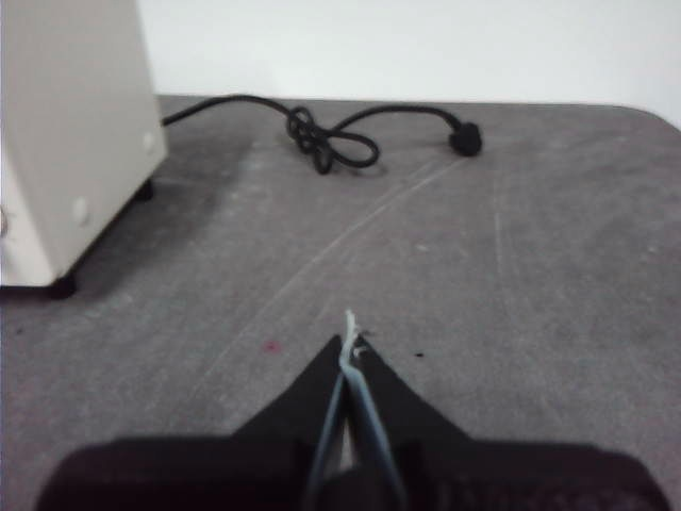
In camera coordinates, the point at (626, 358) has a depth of 0.285 m.
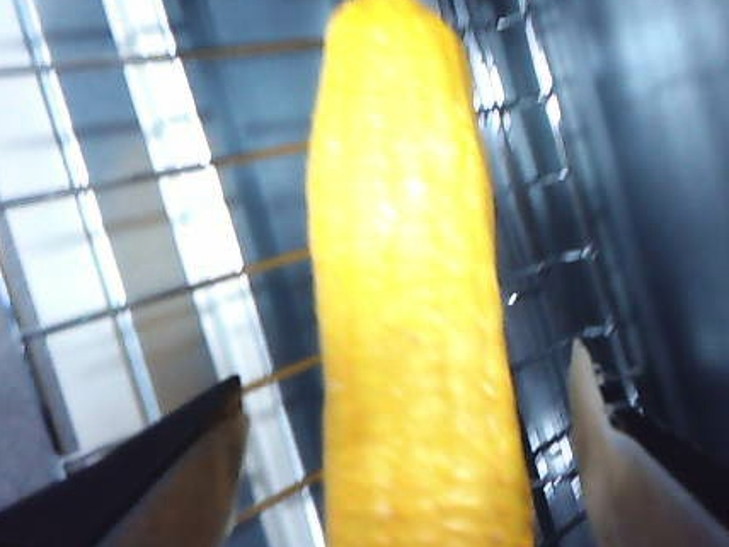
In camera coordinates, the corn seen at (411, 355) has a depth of 0.132 m.
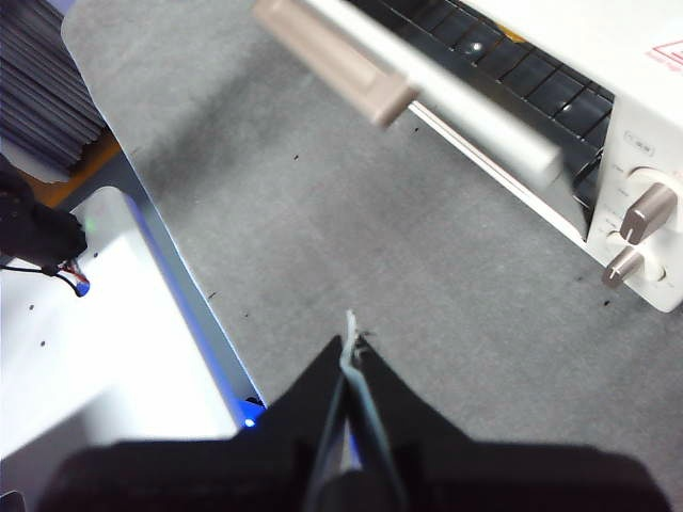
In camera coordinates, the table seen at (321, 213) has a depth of 0.446 m.
